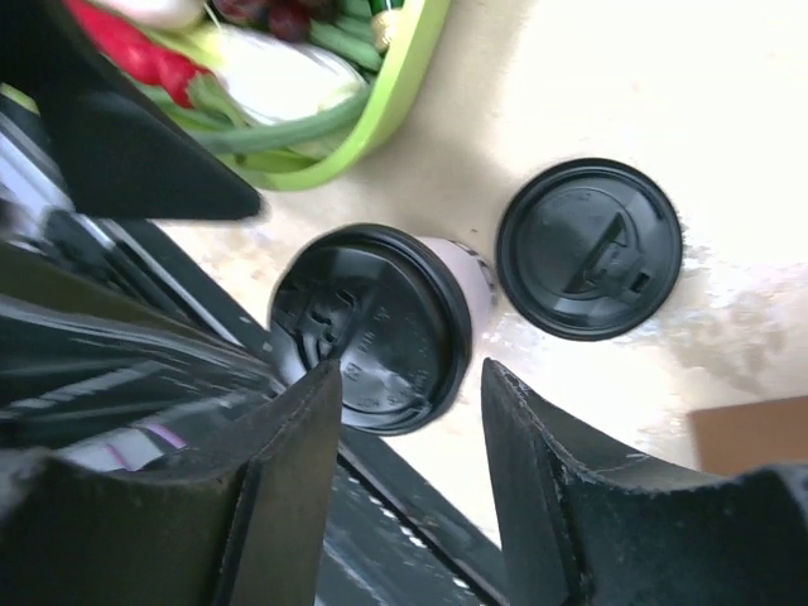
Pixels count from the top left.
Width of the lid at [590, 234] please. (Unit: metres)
Approximately 0.092 m

